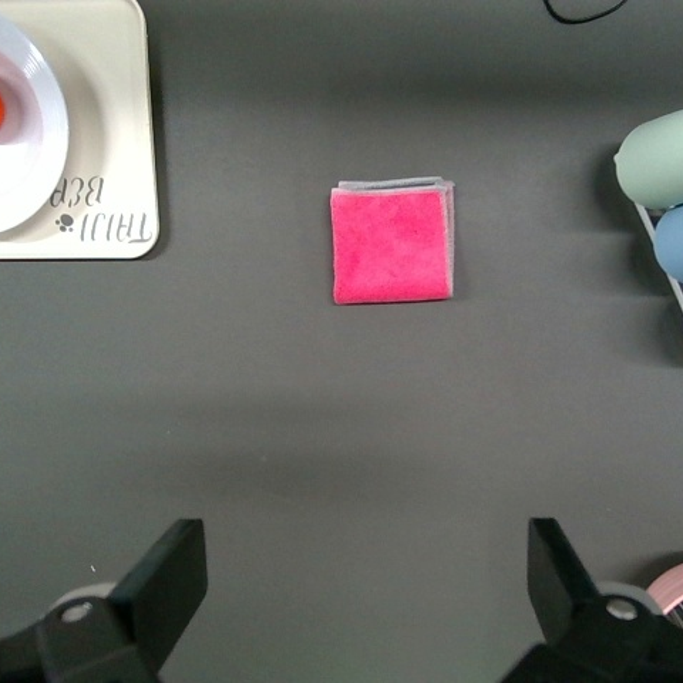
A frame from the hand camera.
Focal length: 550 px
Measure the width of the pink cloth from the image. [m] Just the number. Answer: 0.118
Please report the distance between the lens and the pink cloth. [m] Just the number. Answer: 0.545
